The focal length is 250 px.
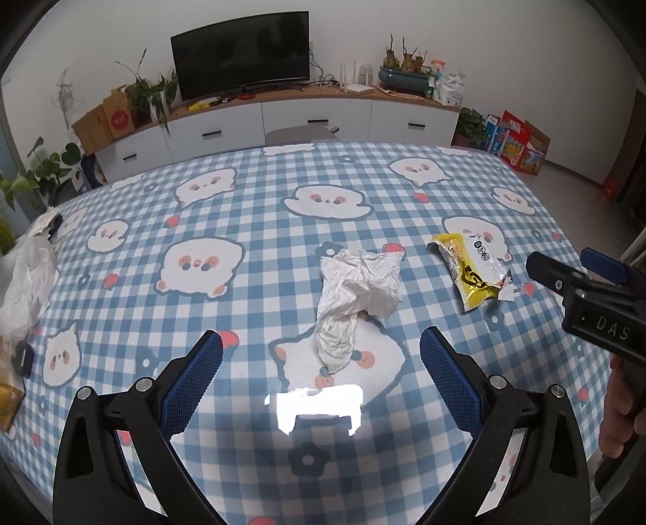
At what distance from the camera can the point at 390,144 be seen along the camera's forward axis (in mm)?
419

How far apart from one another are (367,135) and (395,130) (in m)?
0.166

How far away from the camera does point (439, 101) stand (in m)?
1.106

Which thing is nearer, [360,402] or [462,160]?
[360,402]

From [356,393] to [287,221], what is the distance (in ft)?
0.652

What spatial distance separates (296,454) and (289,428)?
2.1 cm

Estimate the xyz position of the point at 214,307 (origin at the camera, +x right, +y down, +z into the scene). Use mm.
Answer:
(-99, 40, 215)

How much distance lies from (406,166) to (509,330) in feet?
0.957

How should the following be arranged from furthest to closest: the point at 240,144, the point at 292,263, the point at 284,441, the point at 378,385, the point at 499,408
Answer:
the point at 240,144 → the point at 292,263 → the point at 378,385 → the point at 284,441 → the point at 499,408

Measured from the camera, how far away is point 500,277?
21.7 centimetres

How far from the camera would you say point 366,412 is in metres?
0.162

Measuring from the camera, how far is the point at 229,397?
0.167 meters

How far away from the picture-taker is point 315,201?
1.006 ft

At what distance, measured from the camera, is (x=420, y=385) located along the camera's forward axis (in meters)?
0.173

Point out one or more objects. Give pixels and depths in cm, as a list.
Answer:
- bench (120, 250): 25.8 cm
- crumpled tissue (355, 299): 18.8 cm

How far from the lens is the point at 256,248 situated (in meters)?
0.259

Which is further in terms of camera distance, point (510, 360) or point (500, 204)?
point (500, 204)

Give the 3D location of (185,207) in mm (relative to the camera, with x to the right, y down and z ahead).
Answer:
(-190, -80, 305)
